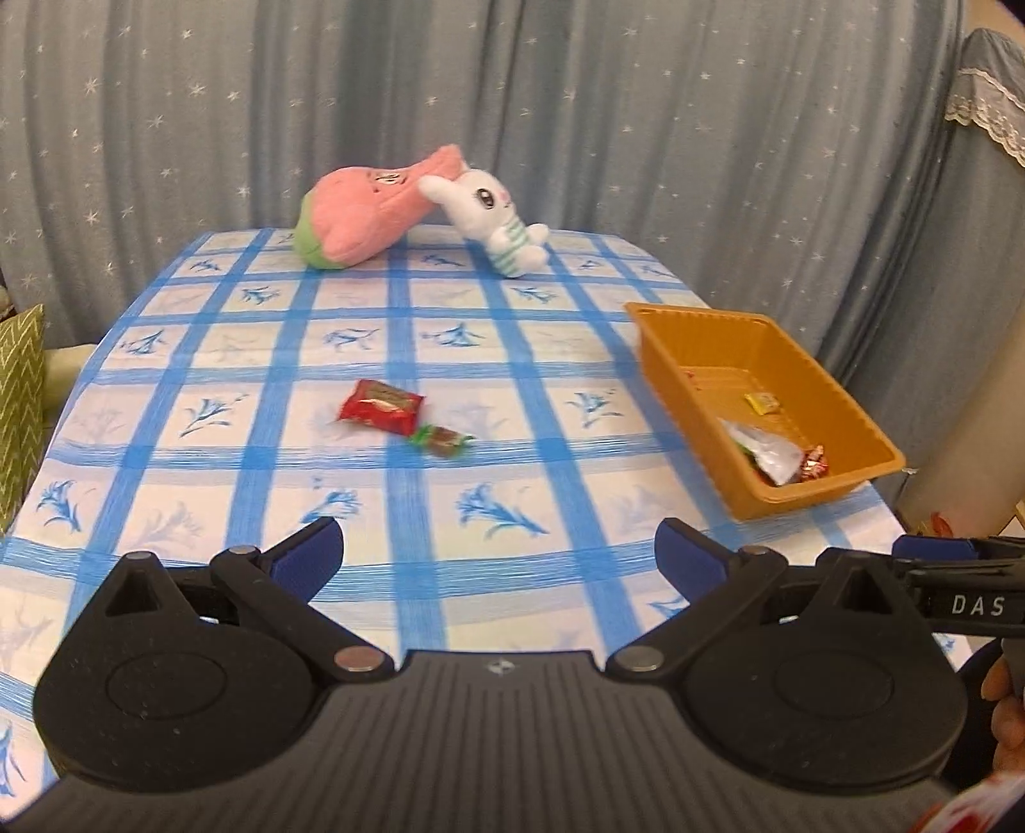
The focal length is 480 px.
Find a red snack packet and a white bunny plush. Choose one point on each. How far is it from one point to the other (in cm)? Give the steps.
Red snack packet: pixel (382, 406), depth ≈ 36.8 cm
White bunny plush: pixel (478, 206), depth ≈ 55.4 cm
Gap in the image plane ≈ 25.4 cm
Depth gap = 55.4 - 36.8 = 18.6 cm
Straight-line distance = √(gap in the image plane² + depth gap²) = √(25.4² + 18.6²) = 31.5 cm
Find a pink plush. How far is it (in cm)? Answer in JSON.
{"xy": [357, 212], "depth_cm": 53.5}
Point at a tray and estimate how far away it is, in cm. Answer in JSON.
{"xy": [703, 359], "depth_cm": 52.0}
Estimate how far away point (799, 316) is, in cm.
109.5
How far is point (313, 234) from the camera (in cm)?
54.2
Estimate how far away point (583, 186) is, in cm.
86.1
